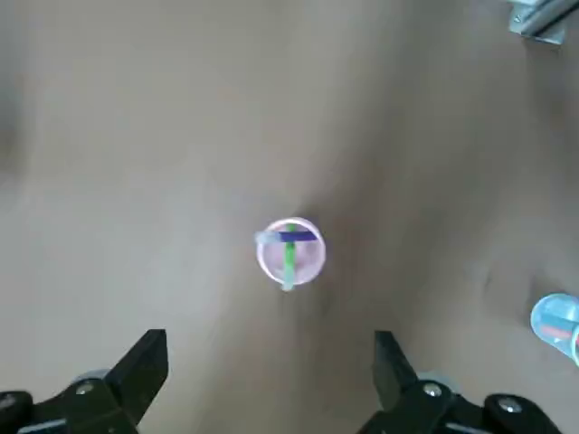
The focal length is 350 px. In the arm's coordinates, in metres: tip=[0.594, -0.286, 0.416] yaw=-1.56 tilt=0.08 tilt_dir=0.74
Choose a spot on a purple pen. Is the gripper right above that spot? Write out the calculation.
Purple pen: pixel (297, 237)
Going straight down, the gripper lands at: (302, 238)
Error right in the picture ≈ -0.008 m
Error up in the picture ≈ 0.003 m
Picture right, in the arm's axes = (cos(yaw), sin(yaw)) = (cos(-1.56), sin(-1.56)) = (0.011, -1.000)
Picture up, in the arm's axes = (-sin(yaw), cos(yaw)) = (1.000, 0.011)
Move = error right × picture right + error up × picture up = -0.008 × (0.011, -1.000) + 0.003 × (1.000, 0.011) = (0.003, 0.008) m
Target = tip + move = (0.594, -0.286) + (0.003, 0.008) = (0.597, -0.278) m
Distance to move = √(0.003² + 0.008²) = 0.009 m
Lined up (within 0.02 m)? 0.009 < 0.02, so yes
